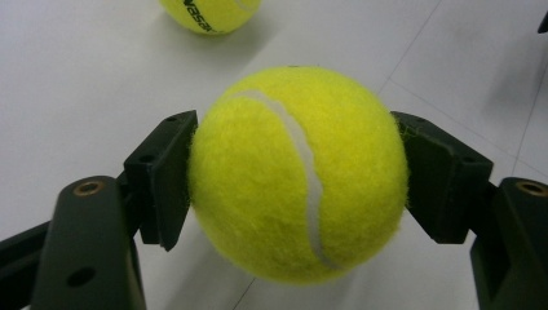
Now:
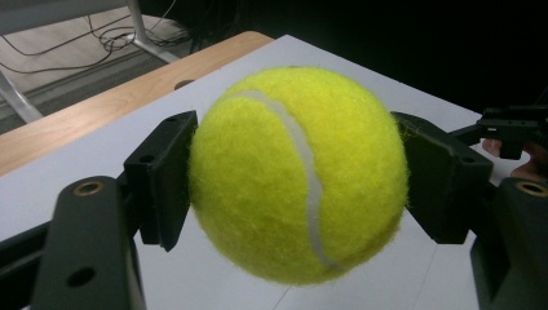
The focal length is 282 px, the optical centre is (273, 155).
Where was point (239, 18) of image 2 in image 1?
out of view
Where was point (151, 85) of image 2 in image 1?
out of view
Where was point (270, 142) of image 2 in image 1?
moved
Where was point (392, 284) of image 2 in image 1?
[431, 277]
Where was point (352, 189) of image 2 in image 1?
moved
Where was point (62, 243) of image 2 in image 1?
on the gripper
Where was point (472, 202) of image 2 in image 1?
on the gripper
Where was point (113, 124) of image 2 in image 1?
out of view
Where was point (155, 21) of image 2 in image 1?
out of view
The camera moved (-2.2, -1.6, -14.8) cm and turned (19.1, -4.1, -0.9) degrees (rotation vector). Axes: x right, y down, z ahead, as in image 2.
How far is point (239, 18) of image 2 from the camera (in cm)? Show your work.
In image 1: out of view, so can't triangulate
Depth ~ 150.2 cm
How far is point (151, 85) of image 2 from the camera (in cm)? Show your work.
In image 1: out of view, so can't triangulate
Depth ~ 46.4 cm
